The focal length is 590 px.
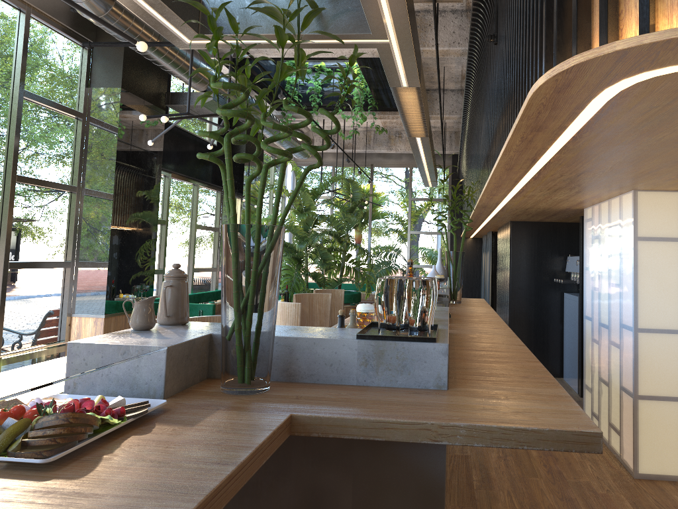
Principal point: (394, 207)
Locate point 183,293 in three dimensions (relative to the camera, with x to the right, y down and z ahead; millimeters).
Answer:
(-809, 329, 2253)

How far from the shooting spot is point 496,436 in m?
1.54

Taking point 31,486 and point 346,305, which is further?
point 346,305

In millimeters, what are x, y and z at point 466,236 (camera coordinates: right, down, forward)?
(1650, 681, 13578)

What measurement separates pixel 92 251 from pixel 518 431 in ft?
19.9

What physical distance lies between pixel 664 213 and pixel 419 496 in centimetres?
310

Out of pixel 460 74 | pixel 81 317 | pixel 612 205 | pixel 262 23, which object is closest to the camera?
pixel 262 23

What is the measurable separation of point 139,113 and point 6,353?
2.92 m

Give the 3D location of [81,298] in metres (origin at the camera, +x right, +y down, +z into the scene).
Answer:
(-3.39, 0.98, 6.36)

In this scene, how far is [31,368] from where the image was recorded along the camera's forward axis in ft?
4.46

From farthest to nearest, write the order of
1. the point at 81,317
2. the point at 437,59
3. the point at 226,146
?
the point at 81,317 > the point at 437,59 > the point at 226,146

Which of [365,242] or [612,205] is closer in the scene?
[612,205]

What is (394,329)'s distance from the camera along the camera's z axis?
205 cm

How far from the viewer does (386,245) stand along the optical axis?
14.4 metres

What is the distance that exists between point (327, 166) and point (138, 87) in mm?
7921

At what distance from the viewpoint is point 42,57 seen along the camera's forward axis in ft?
19.3

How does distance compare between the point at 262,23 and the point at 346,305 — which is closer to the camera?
the point at 262,23

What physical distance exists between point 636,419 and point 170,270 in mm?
3410

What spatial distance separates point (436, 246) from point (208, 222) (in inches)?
236

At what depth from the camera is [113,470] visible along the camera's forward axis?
3.77 feet

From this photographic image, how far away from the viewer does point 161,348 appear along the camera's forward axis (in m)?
1.69

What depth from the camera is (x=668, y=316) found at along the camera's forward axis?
4.17 metres

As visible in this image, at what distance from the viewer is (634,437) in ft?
13.5
